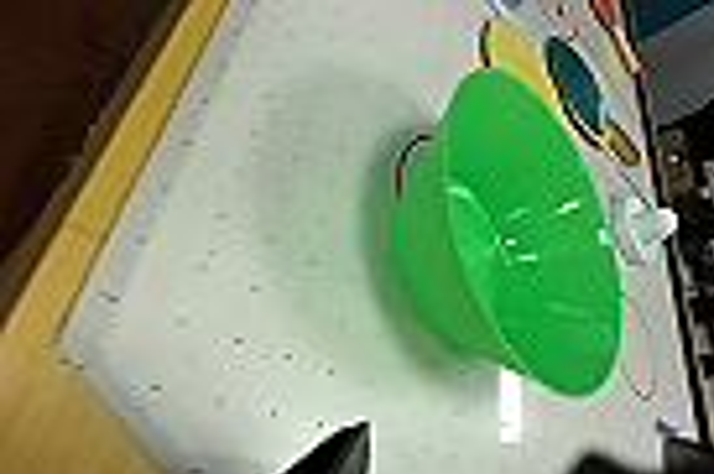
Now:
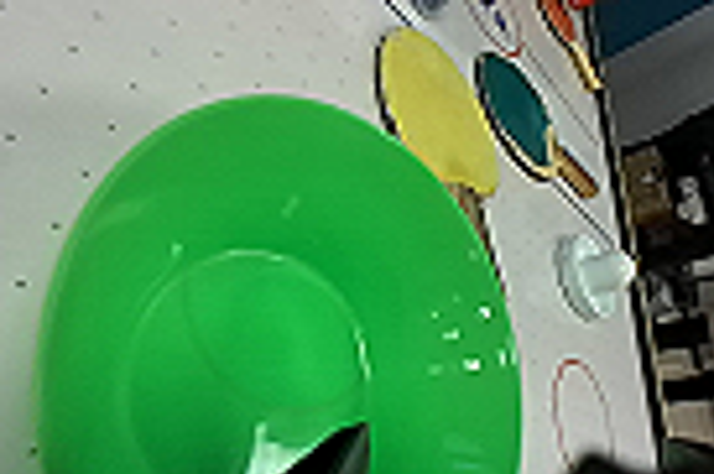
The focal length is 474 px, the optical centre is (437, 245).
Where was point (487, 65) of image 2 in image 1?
[553, 48]
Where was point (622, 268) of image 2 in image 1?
[664, 221]
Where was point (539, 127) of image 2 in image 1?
[593, 102]
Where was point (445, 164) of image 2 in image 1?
hidden
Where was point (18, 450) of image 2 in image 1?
[341, 278]
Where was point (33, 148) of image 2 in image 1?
[323, 100]
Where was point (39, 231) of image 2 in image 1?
[332, 152]
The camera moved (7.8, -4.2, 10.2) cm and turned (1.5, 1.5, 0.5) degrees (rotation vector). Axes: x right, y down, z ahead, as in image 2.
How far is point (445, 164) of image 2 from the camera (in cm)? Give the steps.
Match in image 1: hidden, so can't triangulate
Estimated depth ≈ 38.7 cm
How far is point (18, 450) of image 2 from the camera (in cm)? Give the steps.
Match in image 1: (341, 278)
Lens distortion: small
With the camera's turn undone = (341, 278) rotated by (-1.5, -1.5, -0.5) degrees = (328, 292)
Disparity in x = 328 − 18 = 310 px
Pixels from centre = 328 − 437 = -109 px
Depth = (focal length × move right − pixels from centre × move ahead) / disparity = (474 × 7.8 − (-109) × 10.2) / 310 = (3697.2 − (-1111.8)) / 310 = 4809 / 310 = 15.5 cm
